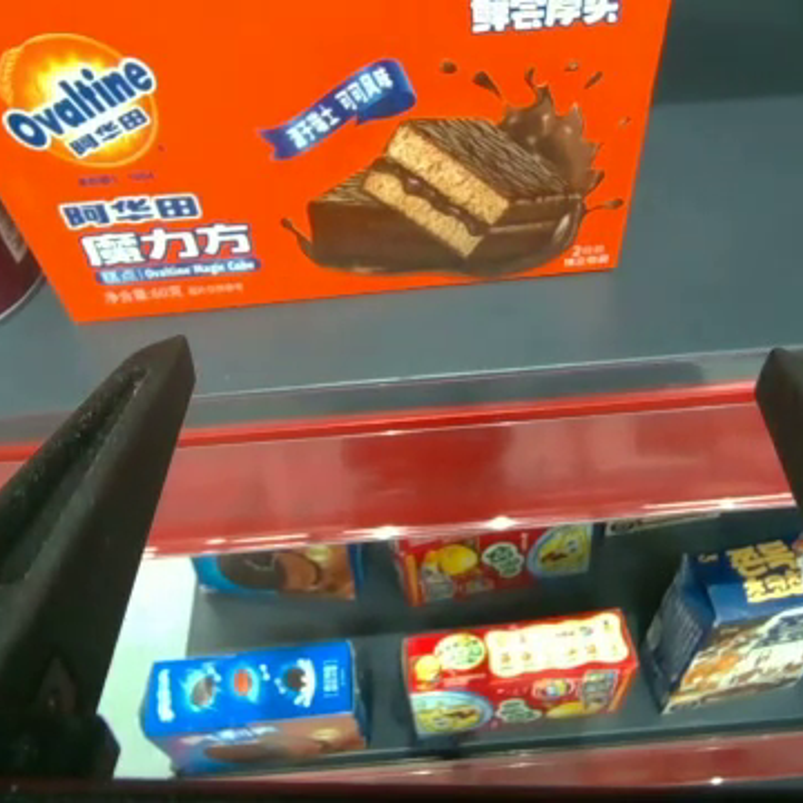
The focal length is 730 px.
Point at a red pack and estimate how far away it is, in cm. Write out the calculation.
Position in the image: (518, 672)
Edges: (406, 688), (636, 656)
Span in pixels = sqrt((636 - 406)^2 + (688 - 656)^2) = 232 px
Actual span ≈ 14.4 cm
Depth = focal length * actual span / span in pixels = 730 * 14.4 / 232 = 45.3 cm
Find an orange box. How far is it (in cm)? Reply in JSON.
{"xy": [315, 148], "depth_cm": 18.3}
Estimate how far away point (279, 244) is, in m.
0.206
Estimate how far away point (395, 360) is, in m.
0.205
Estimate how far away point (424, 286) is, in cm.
22.2
